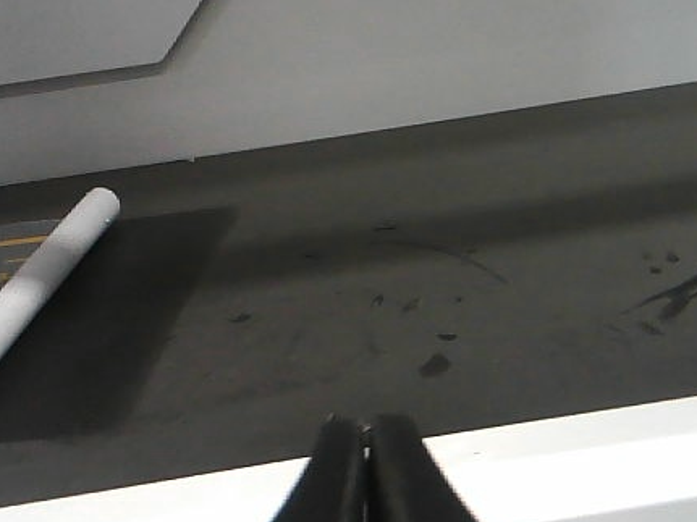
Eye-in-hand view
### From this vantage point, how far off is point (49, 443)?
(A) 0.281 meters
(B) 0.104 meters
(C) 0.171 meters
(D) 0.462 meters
D

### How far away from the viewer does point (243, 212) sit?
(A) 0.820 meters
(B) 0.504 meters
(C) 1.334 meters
A

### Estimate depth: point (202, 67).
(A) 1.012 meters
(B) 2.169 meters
A

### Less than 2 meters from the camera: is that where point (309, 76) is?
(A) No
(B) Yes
B

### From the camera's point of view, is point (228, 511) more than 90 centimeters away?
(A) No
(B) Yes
A

